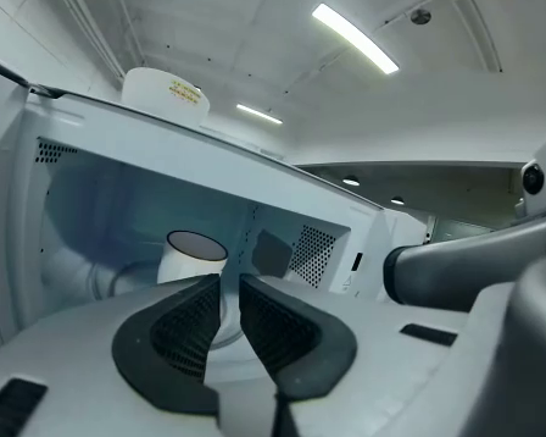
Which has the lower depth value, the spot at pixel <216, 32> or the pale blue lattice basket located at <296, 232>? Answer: I don't see any pale blue lattice basket in this image.
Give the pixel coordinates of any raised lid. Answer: The camera can't see the raised lid from here.
